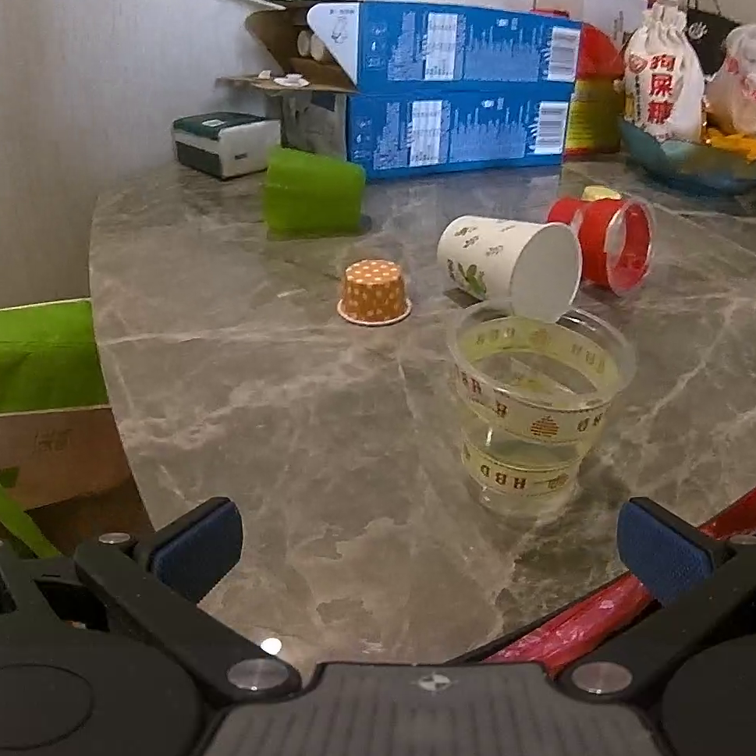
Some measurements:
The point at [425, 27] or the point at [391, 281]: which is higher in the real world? The point at [425, 27]
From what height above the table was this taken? 196 mm
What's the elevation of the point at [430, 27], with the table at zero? 177 mm
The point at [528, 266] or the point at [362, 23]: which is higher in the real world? The point at [362, 23]
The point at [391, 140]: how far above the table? 48 mm
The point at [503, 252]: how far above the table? 54 mm
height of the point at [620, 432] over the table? 0 mm
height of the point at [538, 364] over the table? 50 mm
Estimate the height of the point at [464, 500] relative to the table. 0 mm
